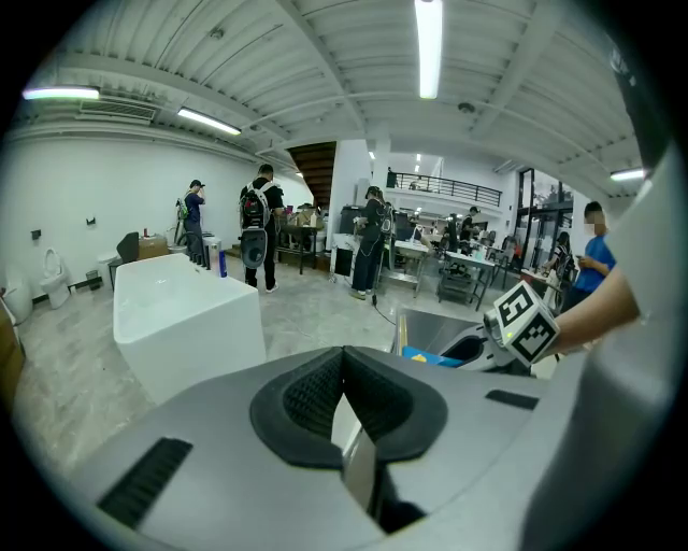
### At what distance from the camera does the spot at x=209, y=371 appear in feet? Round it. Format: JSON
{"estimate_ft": 2}

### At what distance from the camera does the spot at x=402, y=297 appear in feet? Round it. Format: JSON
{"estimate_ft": 8}

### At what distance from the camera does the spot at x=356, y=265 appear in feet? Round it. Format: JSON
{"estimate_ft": 7}

